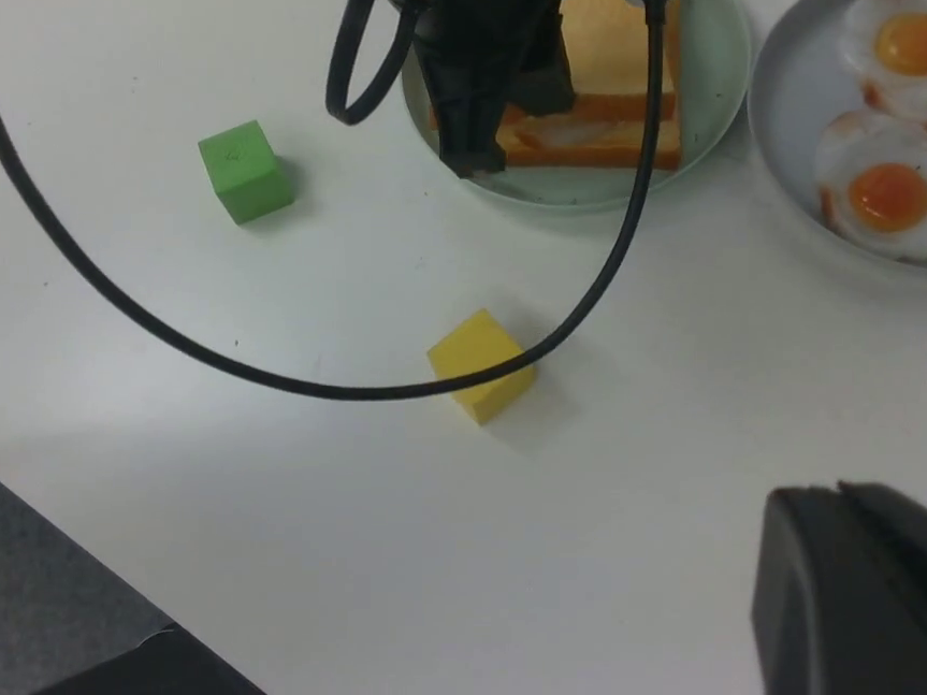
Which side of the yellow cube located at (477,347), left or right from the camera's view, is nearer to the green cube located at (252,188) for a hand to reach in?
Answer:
Left
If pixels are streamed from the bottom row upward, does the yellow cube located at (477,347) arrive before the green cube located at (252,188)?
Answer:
Yes
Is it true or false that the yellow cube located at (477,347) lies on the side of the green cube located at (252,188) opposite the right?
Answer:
False
